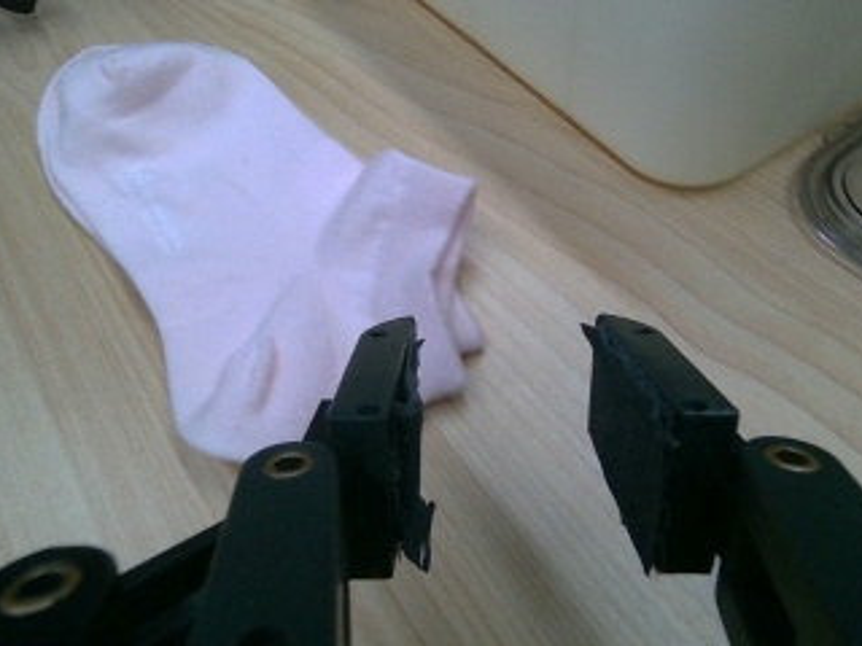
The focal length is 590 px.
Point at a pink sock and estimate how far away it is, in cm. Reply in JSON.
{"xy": [281, 246], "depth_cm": 17.7}
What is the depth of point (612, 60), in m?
0.17
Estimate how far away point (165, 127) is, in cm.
20.3
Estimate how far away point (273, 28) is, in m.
0.25
